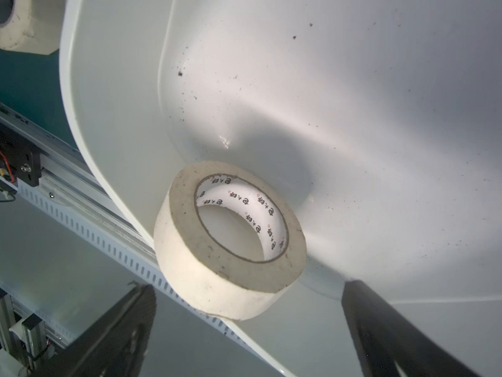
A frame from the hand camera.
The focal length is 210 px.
Query: Quick one: is the cream masking-tape roll located at (231,287) under 2.2 inches wide?
Result: No.
Query: What depth would a depth sensor at the camera report for the cream masking-tape roll located at (231,287) (inches)? Use a full sentence.
Result: The z-distance from the camera to the cream masking-tape roll located at (231,287) is 4.6 inches.
